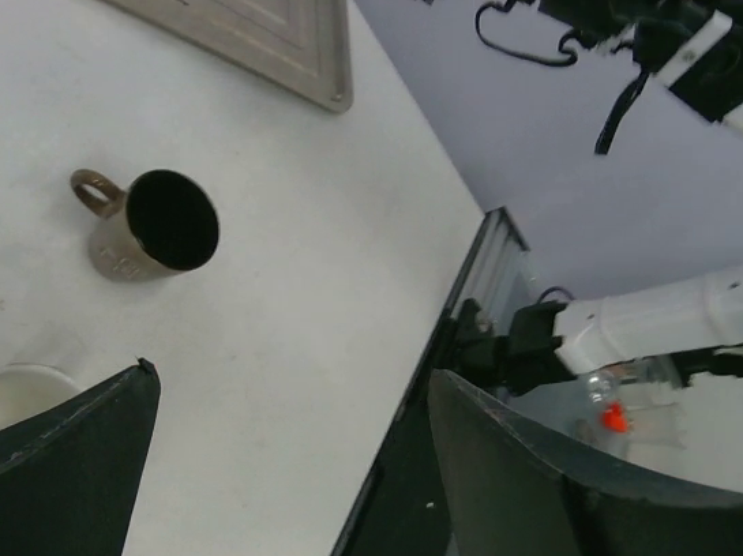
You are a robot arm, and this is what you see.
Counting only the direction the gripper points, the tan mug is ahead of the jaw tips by 0.18m.
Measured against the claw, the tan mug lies left.
